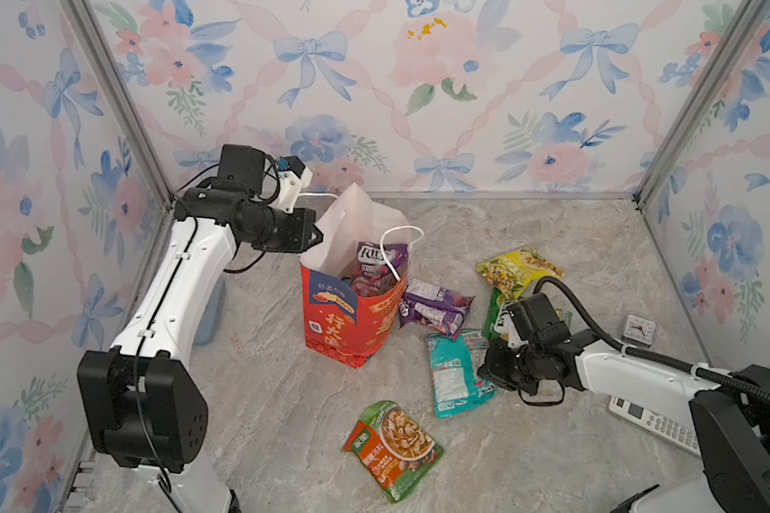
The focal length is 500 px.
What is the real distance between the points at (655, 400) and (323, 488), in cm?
52.6
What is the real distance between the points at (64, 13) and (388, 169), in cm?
70.5
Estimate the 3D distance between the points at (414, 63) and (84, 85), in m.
0.630
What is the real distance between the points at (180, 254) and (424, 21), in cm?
66.7
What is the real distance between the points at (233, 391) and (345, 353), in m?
0.216
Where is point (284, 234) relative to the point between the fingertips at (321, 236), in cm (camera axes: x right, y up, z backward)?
-4.1, 0.2, 10.8
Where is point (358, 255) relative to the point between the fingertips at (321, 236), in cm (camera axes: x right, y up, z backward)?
5.9, -3.3, -10.5
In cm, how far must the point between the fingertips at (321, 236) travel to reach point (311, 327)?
16.9
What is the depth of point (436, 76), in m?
1.024
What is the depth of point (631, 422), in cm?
87.5
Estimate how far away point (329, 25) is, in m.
0.950
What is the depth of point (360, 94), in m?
1.058
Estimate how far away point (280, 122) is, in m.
1.113
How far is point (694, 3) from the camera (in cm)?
90.8
